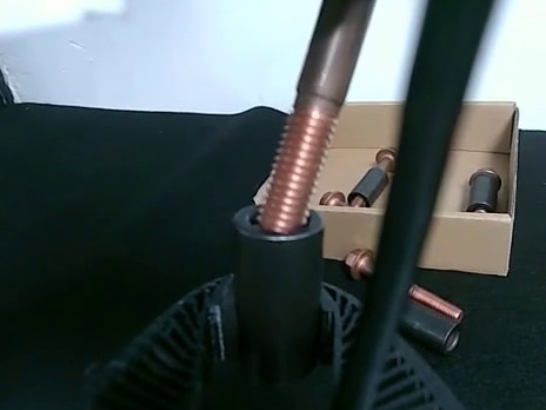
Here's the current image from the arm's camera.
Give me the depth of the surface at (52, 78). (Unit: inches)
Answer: About 24.6 in.
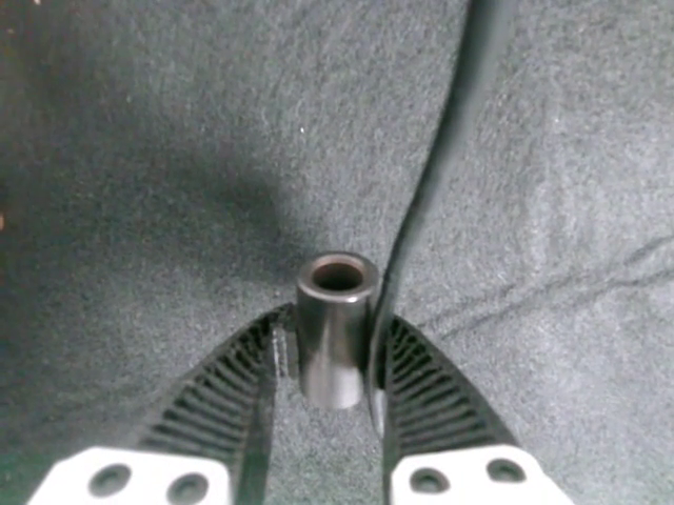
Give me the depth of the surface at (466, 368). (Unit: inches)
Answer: About 6.1 in.
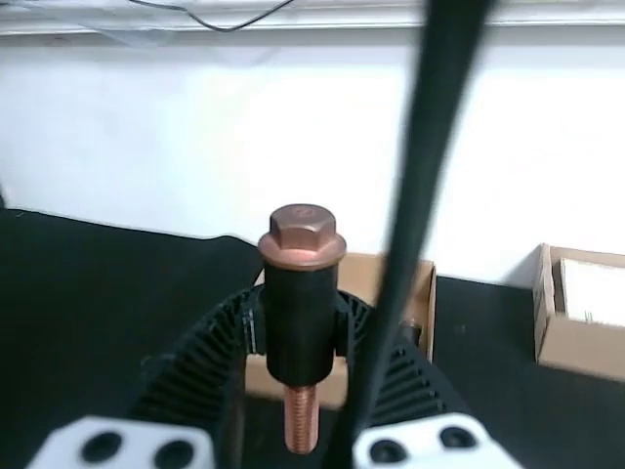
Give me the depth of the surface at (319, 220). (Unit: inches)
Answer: About 4.1 in.
